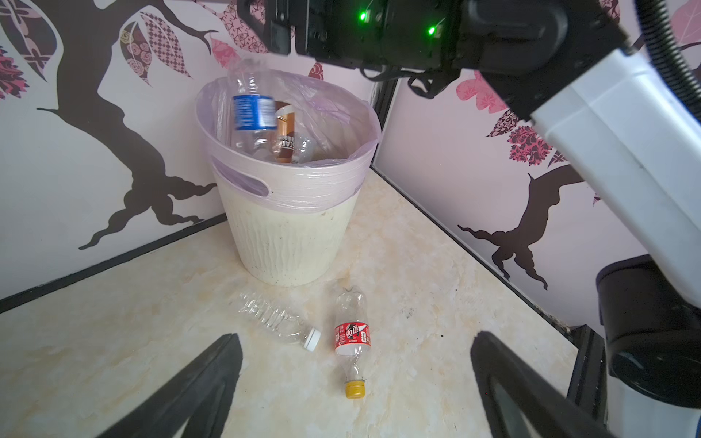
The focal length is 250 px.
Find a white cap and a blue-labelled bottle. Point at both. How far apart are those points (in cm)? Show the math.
White cap: pixel (313, 339), depth ≈ 41.3 cm
Blue-labelled bottle: pixel (252, 113), depth ≈ 32.9 cm
Difference in the image plane ≈ 33.3 cm
Depth difference = 41.3 - 32.9 = 8.4 cm
Distance = √(difference in the image plane² + depth difference²) = √(33.3² + 8.4²) = 34.3 cm
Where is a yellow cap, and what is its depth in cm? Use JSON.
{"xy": [356, 390], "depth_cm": 36.7}
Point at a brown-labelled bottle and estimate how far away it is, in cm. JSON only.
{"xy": [286, 139], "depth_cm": 43.9}
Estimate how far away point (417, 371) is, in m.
0.44
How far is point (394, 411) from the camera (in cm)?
39.6
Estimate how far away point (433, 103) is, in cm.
66.2
